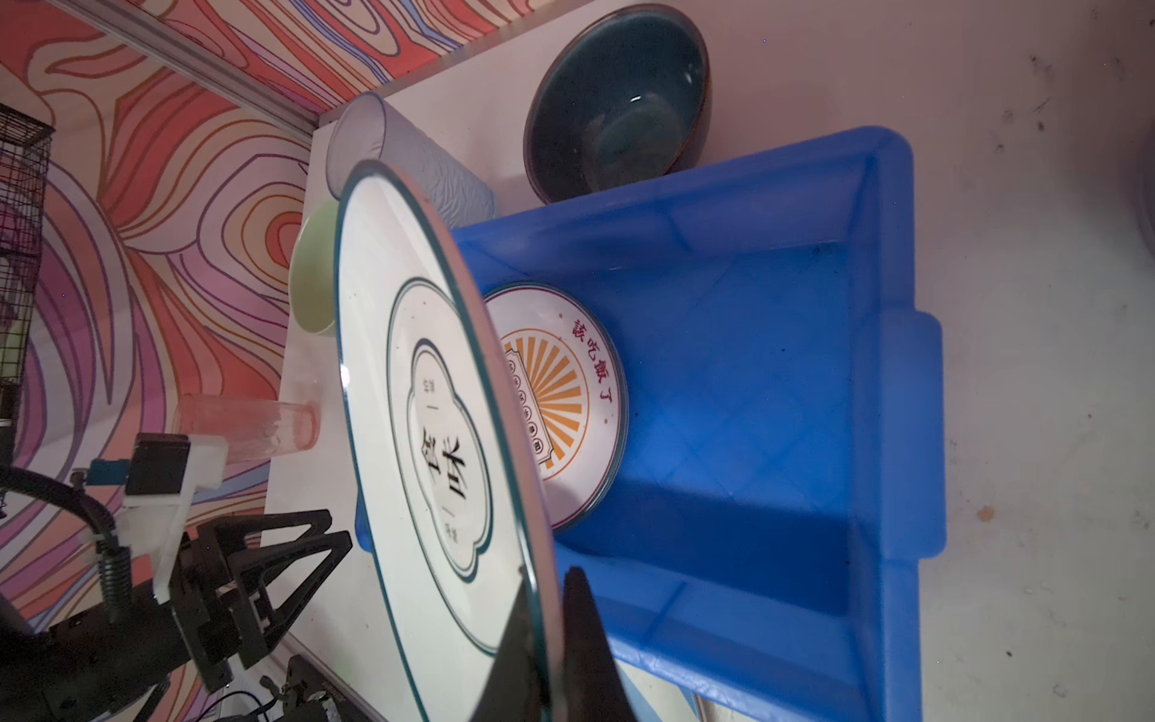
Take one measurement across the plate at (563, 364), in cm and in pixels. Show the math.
Actual size ≈ 16.7 cm
Edges: (538, 284), (601, 498)
Apparent size = sqrt((601 - 538)^2 + (498 - 284)^2) = 223 px
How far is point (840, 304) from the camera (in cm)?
25.0
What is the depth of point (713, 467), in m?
0.28
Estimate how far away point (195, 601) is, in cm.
25.3
